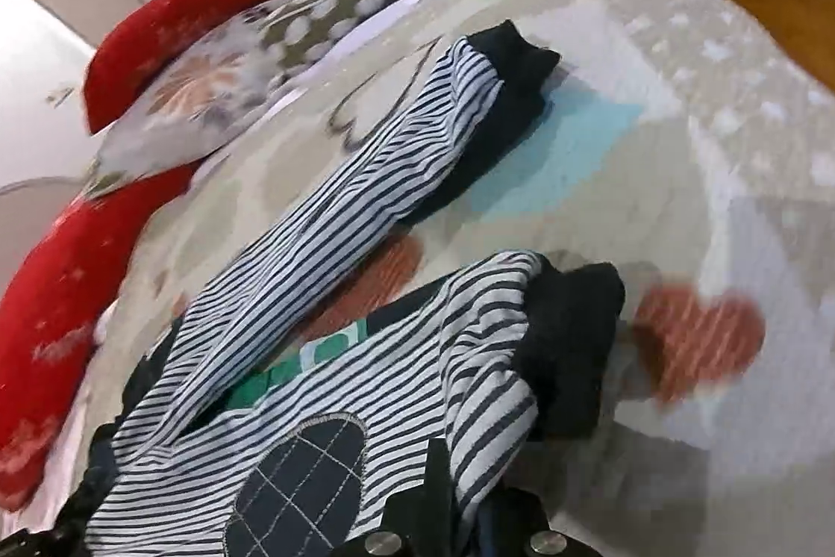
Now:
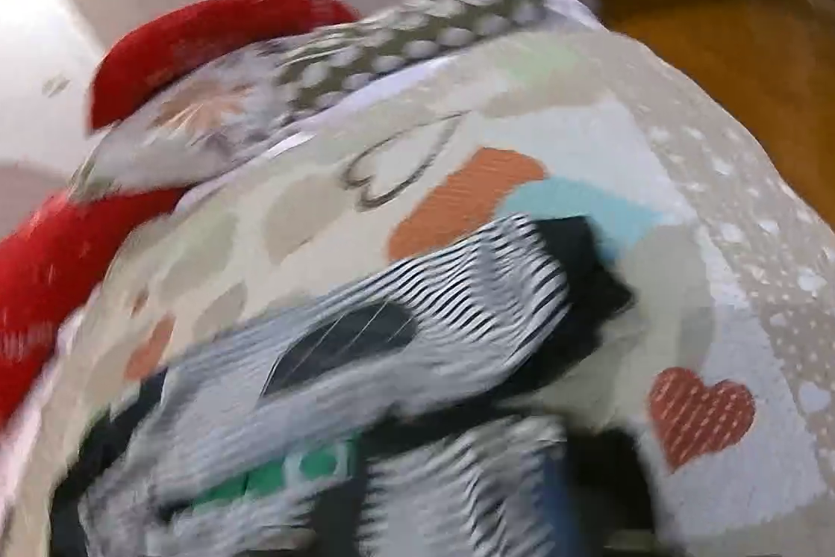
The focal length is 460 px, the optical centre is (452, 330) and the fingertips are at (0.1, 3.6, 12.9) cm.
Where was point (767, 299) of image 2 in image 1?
[776, 194]
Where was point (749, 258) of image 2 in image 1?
[751, 148]
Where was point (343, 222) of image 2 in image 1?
[326, 170]
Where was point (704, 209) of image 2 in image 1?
[694, 99]
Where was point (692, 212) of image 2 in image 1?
[680, 104]
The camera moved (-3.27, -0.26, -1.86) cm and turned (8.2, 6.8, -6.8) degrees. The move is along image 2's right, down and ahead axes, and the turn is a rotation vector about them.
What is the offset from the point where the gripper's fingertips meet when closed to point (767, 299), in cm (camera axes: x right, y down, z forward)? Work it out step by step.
In image 1: (776, 194)
Lens distortion: noticeable, but triangulation still works here
Without the rotation = (776, 194) rotated by (-8.2, -6.8, 6.8) degrees = (702, 302)
Disparity in x = 702 - 767 = -65 px
Pixels from centre = 702 - 452 = 250 px
Depth = (focal length * move right - pixels from centre * move ahead) / disparity = (460 * (-3.27) - 250 * (-1.86)) / (-65) = (-1504.2 - (-465)) / (-65) = -1039.2 / (-65) = 16.0 cm
Right of the camera ≈ 13.3 cm
Down from the camera ≈ -1.3 cm
Offset = (right, down, depth) - fingertips = (13.3, -1.3, 16.0) - (0.1, 3.6, 12.9) = (13.2, -4.9, 3.1) cm
Between the fingers? no
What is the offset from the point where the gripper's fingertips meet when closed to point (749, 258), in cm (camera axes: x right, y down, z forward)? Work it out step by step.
In image 1: (751, 148)
Lens distortion: noticeable, but triangulation still works here
Without the rotation = (751, 148) rotated by (-8.2, -6.8, 6.8) degrees = (683, 259)
Disparity in x = 683 - 749 = -66 px
Pixels from centre = 683 - 452 = 231 px
Depth = (focal length * move right - pixels from centre * move ahead) / disparity = (460 * (-3.27) - 231 * (-1.86)) / (-66) = (-1504.2 - (-429.66)) / (-66) = -1074.54 / (-66) = 16.3 cm
Right of the camera ≈ 12.6 cm
Down from the camera ≈ -3.0 cm
Offset = (right, down, depth) - fingertips = (12.6, -3.0, 16.3) - (0.1, 3.6, 12.9) = (12.5, -6.6, 3.4) cm
Between the fingers? no
